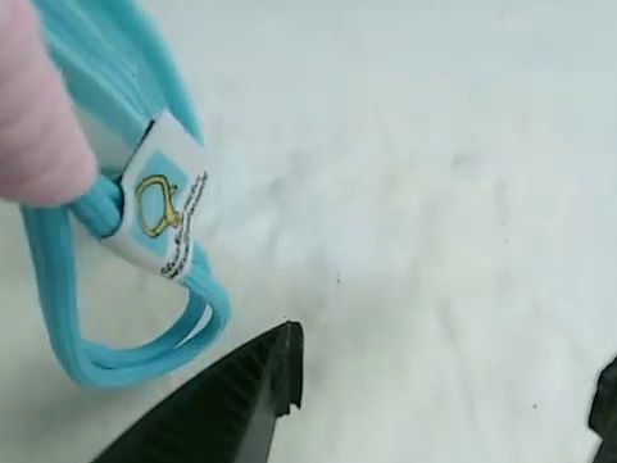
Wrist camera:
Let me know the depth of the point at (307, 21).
27.7 cm
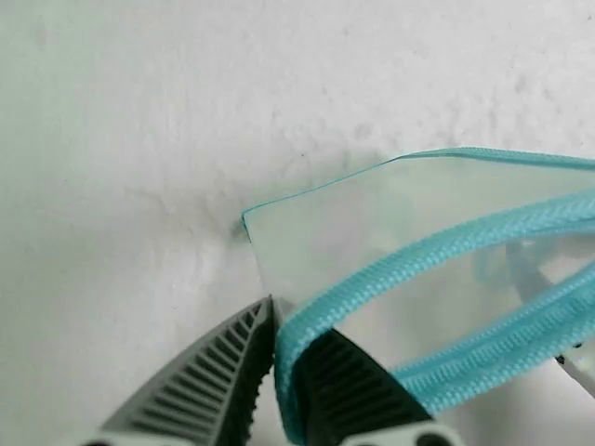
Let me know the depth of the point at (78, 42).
33.9 cm
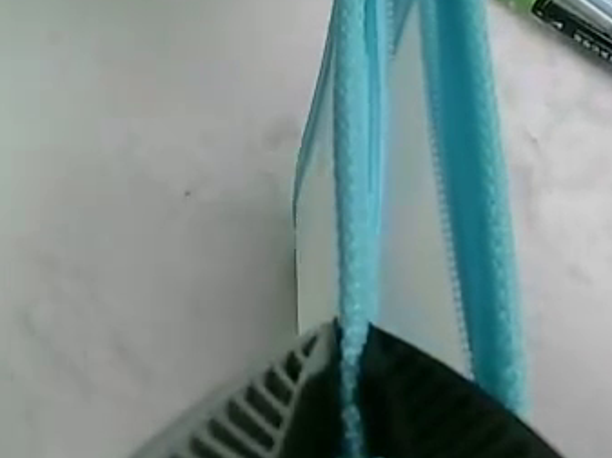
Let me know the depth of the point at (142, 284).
33.6 cm
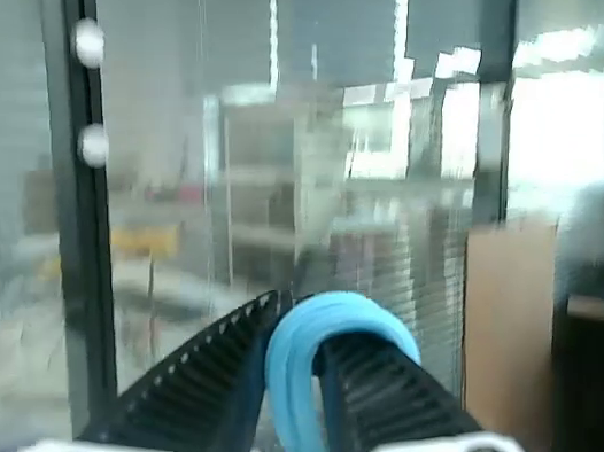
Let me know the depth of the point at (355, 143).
91.5 cm
